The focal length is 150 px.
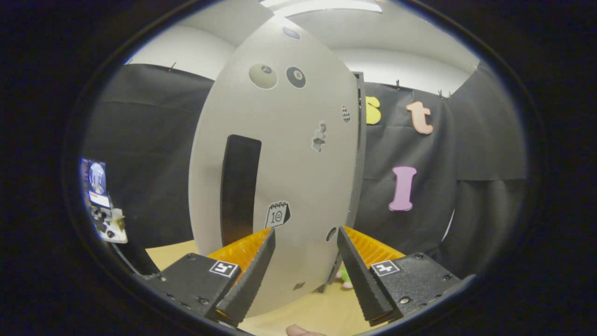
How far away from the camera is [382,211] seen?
0.816 m

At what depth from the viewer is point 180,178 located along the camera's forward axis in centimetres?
87.0

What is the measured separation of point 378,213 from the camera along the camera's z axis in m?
0.823

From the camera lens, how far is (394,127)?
31.76 inches

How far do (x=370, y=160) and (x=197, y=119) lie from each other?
1.307 m

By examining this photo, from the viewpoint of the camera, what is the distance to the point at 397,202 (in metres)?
0.779

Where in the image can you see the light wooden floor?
[322, 310]

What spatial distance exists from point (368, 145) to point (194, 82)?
1.460 metres

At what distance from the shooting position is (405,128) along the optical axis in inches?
30.63

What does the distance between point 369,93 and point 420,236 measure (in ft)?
3.905

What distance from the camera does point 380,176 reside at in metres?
0.838

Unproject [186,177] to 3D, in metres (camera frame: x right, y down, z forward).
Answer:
(-0.884, 0.026, 0.911)

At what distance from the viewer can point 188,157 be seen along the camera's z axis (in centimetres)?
91.4

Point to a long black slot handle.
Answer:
(240, 189)

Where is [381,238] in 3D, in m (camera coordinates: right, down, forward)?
(0.499, 0.470, 0.804)

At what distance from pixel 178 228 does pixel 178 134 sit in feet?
2.730
